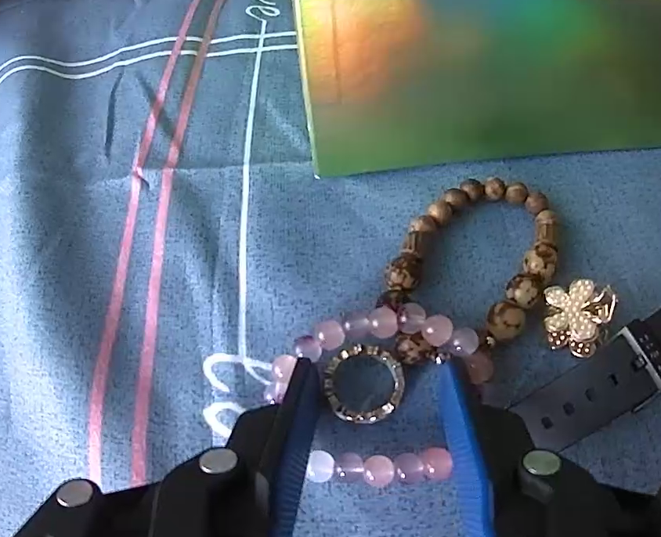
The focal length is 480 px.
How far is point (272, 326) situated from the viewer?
14.1cm

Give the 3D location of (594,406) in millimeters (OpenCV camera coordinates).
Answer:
(65, 36, 105)

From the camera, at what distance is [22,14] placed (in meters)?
0.291

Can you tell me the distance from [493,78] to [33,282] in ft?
0.569

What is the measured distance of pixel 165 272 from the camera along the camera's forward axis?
0.507 ft

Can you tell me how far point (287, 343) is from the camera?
13.8 cm

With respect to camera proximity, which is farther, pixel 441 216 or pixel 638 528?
pixel 441 216

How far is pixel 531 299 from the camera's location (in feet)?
0.430

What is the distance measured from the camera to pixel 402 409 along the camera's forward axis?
0.411 ft

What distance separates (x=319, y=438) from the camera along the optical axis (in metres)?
0.123

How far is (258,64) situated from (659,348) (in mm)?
200

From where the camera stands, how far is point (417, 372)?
0.130m

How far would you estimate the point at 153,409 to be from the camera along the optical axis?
0.423 ft

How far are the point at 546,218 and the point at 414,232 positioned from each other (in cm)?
4.5

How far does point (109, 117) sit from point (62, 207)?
0.055 meters

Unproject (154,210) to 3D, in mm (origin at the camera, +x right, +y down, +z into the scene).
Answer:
(-65, -21, 169)

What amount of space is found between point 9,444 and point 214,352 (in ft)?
0.262

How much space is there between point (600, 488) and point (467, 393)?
0.125 ft

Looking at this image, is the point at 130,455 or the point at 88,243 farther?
the point at 88,243

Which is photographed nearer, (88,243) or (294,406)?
(294,406)

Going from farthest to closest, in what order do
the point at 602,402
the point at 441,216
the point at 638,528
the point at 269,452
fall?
the point at 441,216
the point at 602,402
the point at 269,452
the point at 638,528

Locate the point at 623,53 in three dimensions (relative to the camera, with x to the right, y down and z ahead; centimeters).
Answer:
(9.4, -7.0, 12.3)

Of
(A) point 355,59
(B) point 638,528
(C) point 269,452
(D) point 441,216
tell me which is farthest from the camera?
(D) point 441,216
